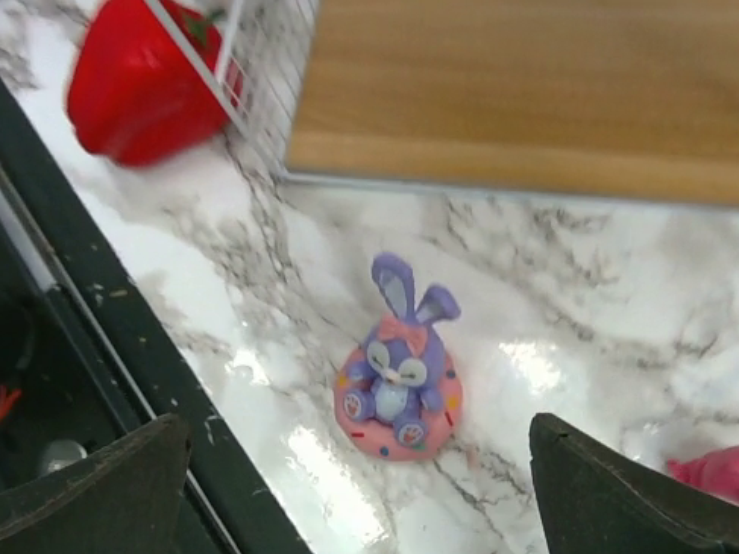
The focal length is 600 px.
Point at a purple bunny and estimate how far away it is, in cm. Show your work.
Location: (401, 368)
Endpoints: (363, 341), (444, 361)
Size in pixels = √((444 − 363)² + (361 − 341)²) = 83 px
Actual size ≈ 3.6 cm
Distance from the camera = focal length × actual size ÷ size in pixels = 600 × 3.6 ÷ 83 = 26.0 cm
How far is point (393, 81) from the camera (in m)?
0.318
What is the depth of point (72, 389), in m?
0.332
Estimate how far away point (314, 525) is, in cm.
29.7
